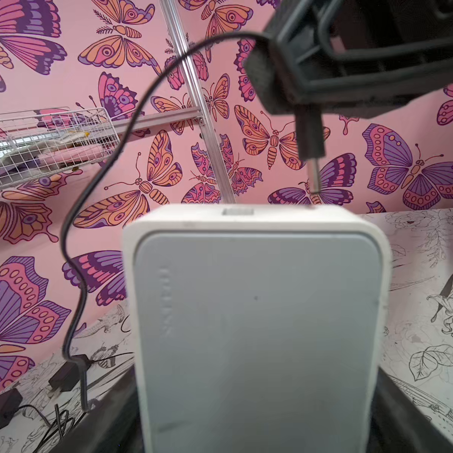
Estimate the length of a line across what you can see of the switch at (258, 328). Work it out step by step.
True size ≈ 6.9 cm
Edges: (132, 328), (383, 328)
Size in pixels = 383 − 132 = 251 px
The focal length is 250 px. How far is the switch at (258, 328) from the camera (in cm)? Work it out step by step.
Distance = focal length × true size / size in pixels = 250 × 6.9 / 251 = 6.9 cm
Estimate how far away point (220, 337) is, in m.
0.070
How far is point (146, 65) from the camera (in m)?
0.779
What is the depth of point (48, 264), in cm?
56.2
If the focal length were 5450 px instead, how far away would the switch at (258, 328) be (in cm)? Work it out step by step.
Distance = focal length × true size / size in pixels = 5450 × 6.9 / 251 = 149.8 cm
